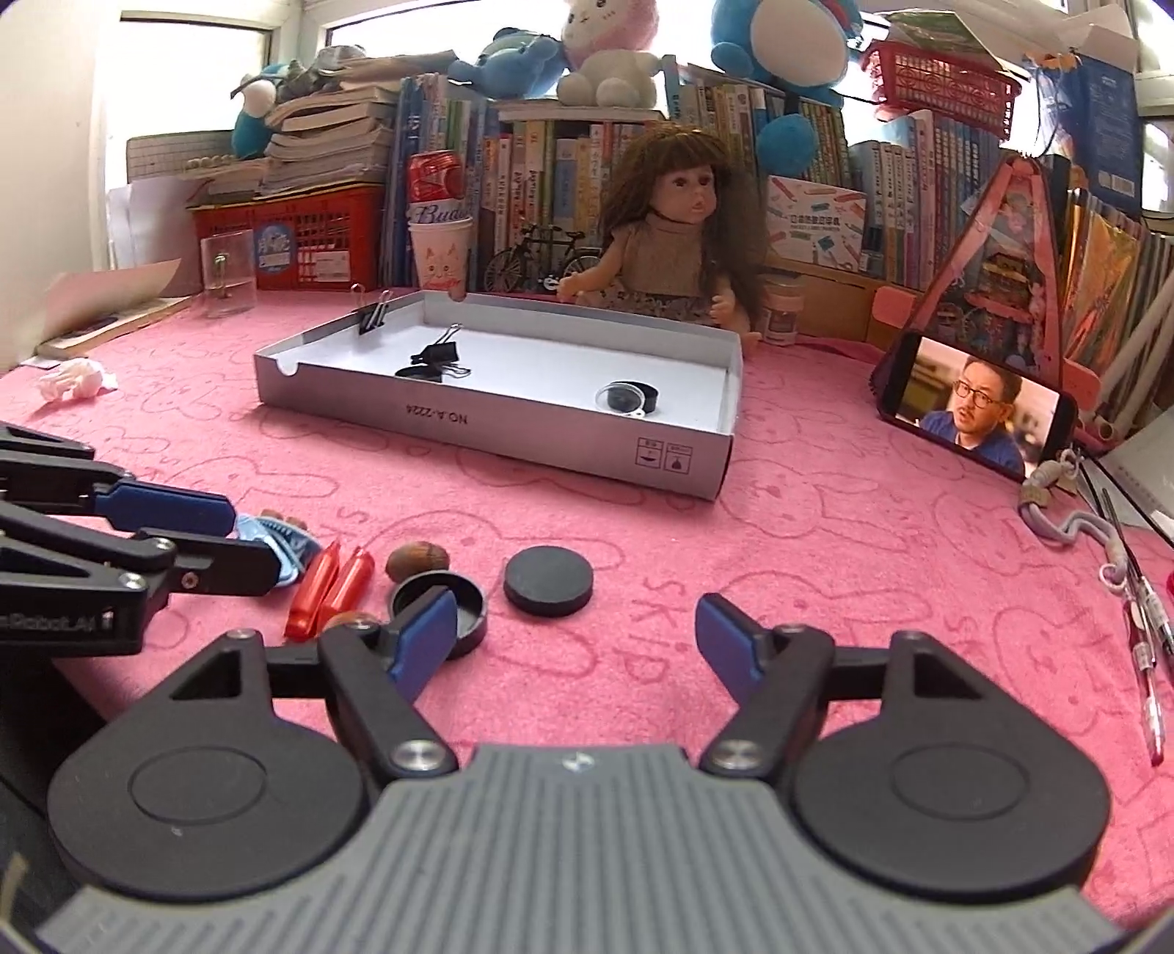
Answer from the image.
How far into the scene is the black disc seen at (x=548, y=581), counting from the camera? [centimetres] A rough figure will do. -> Maybe 20 cm.
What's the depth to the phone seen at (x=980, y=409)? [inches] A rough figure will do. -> 14 in, roughly.
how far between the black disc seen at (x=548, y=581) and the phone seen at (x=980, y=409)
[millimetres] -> The distance is about 368 mm.
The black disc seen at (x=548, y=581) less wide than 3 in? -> yes
